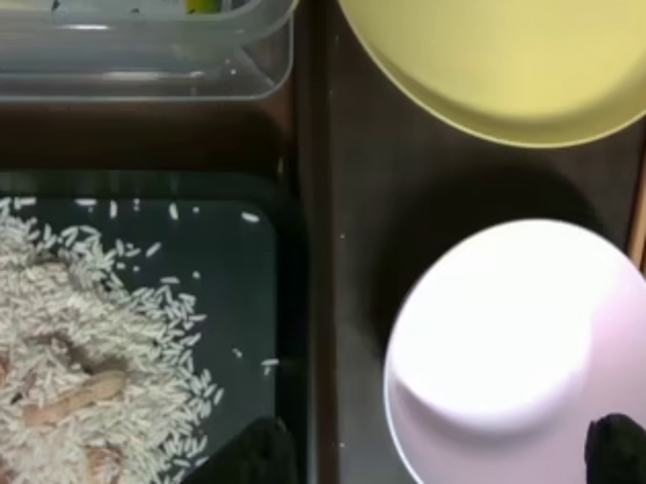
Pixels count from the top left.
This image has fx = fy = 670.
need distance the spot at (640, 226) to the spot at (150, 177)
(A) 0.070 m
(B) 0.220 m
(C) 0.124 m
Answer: B
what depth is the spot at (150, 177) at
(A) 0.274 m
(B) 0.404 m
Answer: A
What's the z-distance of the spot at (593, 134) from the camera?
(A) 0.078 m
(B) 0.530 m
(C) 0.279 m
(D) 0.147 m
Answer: C
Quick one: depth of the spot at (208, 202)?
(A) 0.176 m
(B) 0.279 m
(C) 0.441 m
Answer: B
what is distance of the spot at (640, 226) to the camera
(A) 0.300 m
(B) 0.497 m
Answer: A
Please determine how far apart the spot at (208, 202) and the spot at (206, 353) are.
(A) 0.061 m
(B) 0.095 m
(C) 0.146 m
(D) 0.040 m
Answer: A
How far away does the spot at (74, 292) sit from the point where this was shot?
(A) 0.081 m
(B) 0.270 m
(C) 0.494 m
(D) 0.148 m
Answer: B
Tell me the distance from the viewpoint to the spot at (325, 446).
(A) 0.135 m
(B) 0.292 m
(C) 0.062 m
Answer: B
